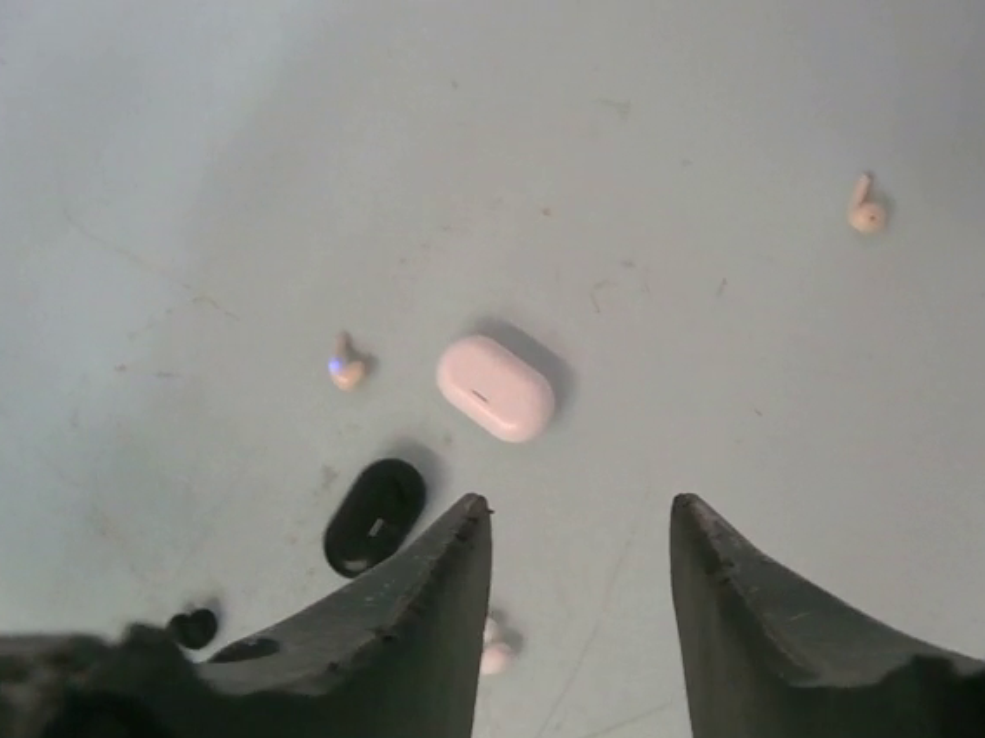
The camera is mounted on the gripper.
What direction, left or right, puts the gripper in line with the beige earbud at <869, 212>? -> I'm going with right.
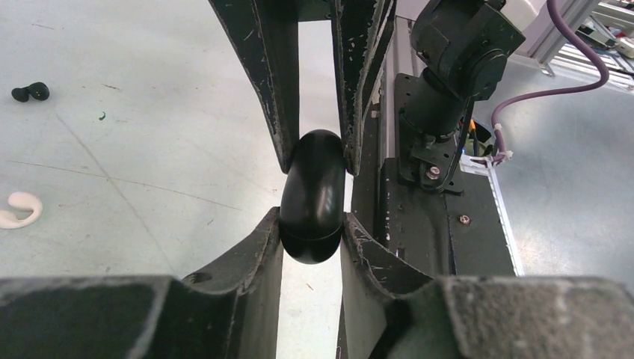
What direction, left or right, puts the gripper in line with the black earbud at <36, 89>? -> I'm going with left.
